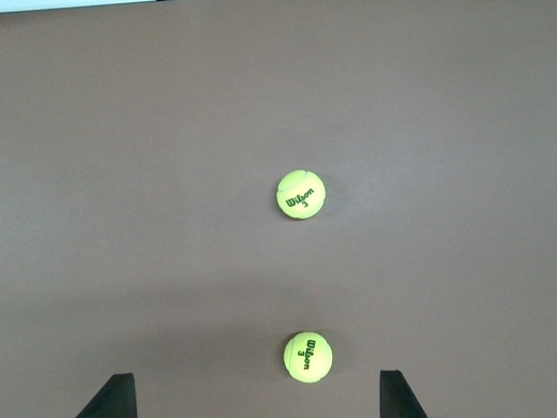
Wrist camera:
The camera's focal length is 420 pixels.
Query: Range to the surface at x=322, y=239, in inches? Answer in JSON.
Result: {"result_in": 24.4}
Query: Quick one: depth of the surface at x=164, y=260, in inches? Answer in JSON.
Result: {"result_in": 24.6}
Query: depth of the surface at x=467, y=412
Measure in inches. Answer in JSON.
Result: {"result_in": 23.8}
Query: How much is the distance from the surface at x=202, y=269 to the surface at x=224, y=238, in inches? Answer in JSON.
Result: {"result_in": 2.2}
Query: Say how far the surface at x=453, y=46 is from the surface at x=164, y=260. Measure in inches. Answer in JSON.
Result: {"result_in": 21.3}
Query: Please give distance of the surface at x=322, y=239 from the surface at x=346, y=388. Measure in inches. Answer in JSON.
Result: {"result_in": 9.0}
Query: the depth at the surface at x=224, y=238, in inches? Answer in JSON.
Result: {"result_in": 24.6}
